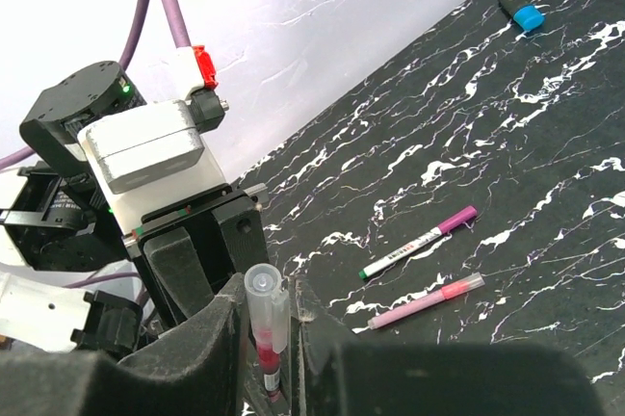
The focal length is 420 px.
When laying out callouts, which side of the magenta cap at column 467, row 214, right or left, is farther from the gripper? right
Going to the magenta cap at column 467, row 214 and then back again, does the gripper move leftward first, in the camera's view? no
